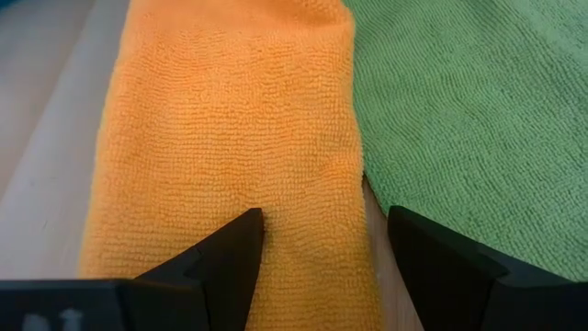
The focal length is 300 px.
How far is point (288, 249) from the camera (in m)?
0.107
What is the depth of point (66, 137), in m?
0.128
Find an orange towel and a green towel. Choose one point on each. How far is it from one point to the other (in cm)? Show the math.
Orange towel: at (230, 134), depth ~ 12.0 cm
Green towel: at (470, 79), depth ~ 13.8 cm
Offset across the image ~ 11.2 cm
Depth offset = 13.8 - 12.0 = 1.8 cm
Total distance = sqrt(offset across the image**2 + depth offset**2) = sqrt(11.2**2 + 1.8**2) = 11.3 cm
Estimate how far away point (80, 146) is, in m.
0.127
